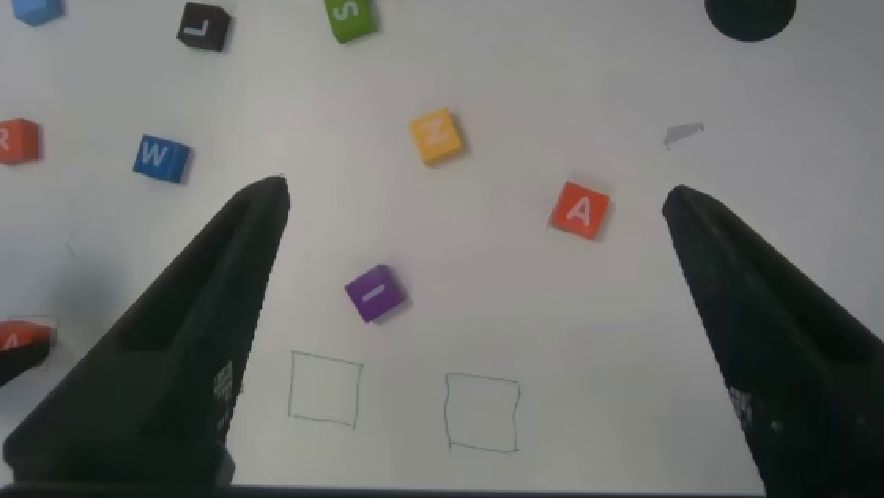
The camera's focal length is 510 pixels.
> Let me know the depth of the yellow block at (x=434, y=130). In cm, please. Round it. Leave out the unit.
35
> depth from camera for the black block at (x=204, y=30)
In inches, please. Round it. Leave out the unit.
15
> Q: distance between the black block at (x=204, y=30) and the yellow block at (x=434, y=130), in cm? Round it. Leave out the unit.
19
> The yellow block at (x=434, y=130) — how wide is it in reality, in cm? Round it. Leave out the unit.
3
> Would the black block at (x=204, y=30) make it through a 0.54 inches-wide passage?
no
